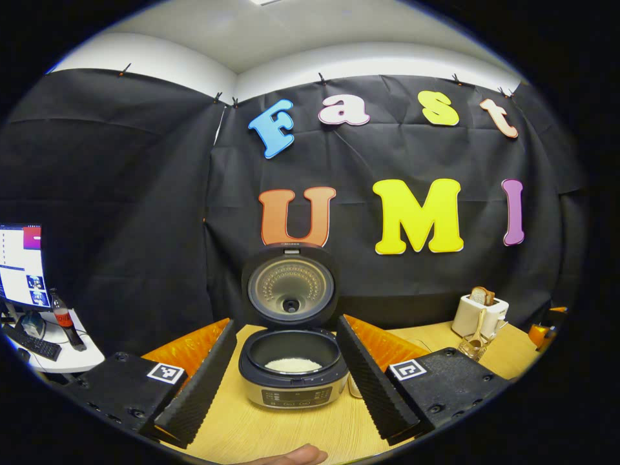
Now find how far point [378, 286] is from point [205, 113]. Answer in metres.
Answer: Best guess: 1.239 m.
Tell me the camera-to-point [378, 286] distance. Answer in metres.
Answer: Around 0.672 m.
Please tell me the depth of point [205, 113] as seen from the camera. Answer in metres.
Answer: 0.815 m from the camera.
